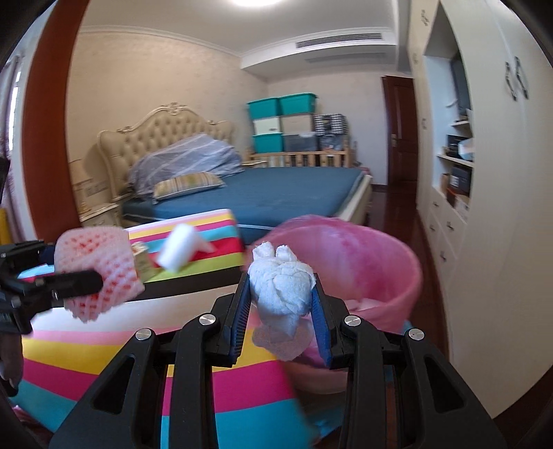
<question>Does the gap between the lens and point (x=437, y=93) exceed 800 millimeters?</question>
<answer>Yep.</answer>
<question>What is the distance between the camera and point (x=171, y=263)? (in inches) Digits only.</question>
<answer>12.0</answer>
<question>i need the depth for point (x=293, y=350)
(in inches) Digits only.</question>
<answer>4.4</answer>
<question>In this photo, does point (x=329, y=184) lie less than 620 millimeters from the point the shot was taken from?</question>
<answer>Nope.</answer>
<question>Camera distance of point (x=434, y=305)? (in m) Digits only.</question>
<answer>1.017</answer>
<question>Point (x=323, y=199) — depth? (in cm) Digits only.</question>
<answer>108.2</answer>
